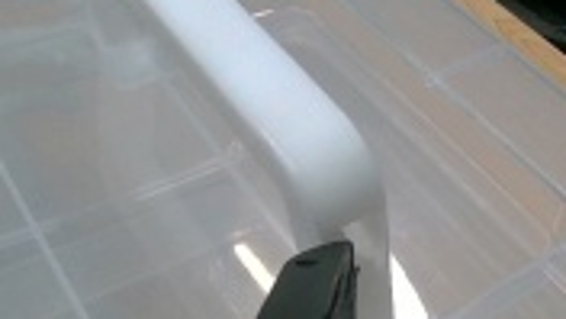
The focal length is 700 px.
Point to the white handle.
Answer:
[226,66]

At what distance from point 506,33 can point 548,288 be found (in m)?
0.240

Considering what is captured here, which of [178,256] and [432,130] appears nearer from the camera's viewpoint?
[178,256]

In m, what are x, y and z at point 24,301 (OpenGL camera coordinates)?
(-0.114, -0.065, -0.336)

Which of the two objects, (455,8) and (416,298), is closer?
(416,298)

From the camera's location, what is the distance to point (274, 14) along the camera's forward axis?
0.531 metres

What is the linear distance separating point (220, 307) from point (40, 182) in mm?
117

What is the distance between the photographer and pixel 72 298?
338 millimetres

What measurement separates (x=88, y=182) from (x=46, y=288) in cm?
6.5

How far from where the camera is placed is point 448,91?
1.534 ft

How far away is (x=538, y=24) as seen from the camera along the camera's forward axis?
167.2 centimetres

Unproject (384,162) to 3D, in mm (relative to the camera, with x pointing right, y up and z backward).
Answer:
(61, -2, -418)

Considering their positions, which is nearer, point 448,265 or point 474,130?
point 448,265

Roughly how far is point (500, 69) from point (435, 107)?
6.9 cm

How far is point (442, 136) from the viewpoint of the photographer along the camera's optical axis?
1.429ft

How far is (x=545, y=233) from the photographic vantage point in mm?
376

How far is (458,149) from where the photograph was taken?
42.6 cm

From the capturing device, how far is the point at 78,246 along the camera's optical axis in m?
0.357
